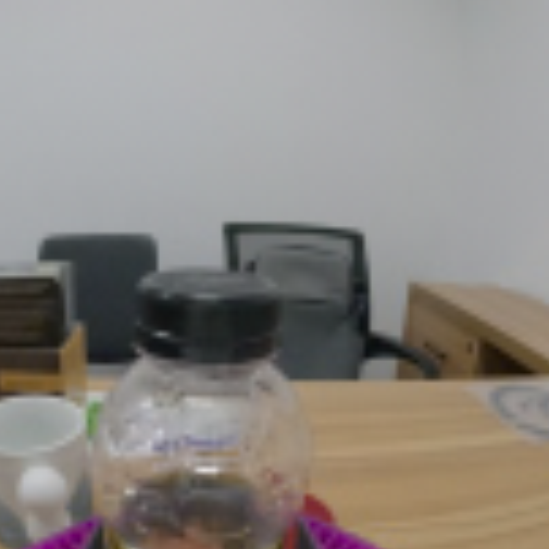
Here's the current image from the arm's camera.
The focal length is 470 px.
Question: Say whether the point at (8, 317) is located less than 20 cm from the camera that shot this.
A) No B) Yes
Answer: A) No

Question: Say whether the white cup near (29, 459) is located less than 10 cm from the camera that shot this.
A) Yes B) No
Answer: B) No

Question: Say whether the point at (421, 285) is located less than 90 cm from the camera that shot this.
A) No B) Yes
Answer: A) No

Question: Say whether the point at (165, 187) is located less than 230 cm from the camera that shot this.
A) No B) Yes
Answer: B) Yes

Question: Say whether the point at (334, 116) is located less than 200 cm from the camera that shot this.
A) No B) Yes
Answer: B) Yes

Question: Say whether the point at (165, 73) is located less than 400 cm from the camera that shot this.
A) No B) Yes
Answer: B) Yes

